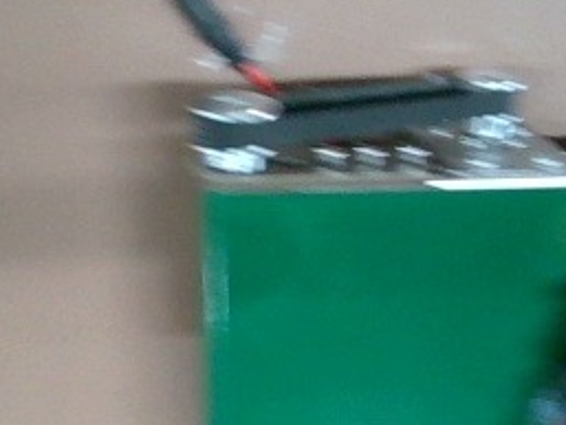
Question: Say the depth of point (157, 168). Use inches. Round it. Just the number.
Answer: 14

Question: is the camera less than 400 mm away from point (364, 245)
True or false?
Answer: True.

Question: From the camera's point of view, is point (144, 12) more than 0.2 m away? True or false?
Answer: True.

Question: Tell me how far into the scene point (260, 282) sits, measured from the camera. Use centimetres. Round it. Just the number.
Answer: 30

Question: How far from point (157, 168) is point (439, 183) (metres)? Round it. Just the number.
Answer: 0.12

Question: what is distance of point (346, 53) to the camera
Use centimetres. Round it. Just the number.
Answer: 34

